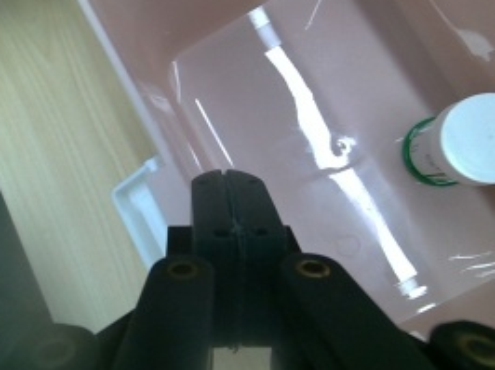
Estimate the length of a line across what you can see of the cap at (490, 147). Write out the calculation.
Actual size ~ 3.9 cm
Endpoints: (490, 93), (490, 183)
Size in the image = 183 - 93 = 90 px
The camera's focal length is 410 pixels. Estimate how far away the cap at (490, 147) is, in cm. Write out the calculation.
Depth = focal length * actual size / size in the image = 410 * 3.9 / 90 = 17.8 cm
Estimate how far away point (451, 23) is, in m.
0.232
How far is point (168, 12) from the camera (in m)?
0.216
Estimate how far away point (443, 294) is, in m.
0.226
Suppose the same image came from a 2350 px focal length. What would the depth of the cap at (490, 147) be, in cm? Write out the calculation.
Depth = focal length * actual size / size in the image = 2350 * 3.9 / 90 = 101.8 cm
